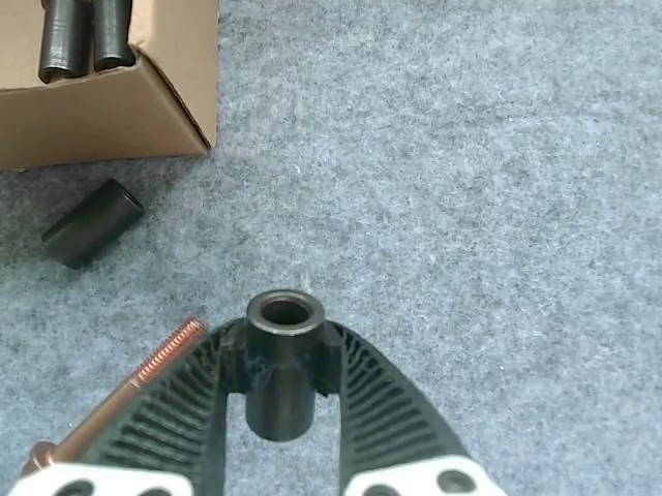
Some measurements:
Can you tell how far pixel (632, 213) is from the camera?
Looks like 17.2 cm.
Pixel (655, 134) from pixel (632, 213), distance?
Roughly 3.4 cm in a straight line.
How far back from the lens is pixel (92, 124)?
Roughly 15.6 cm from the viewpoint.
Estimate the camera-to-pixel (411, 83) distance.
I'd estimate 19.1 cm.
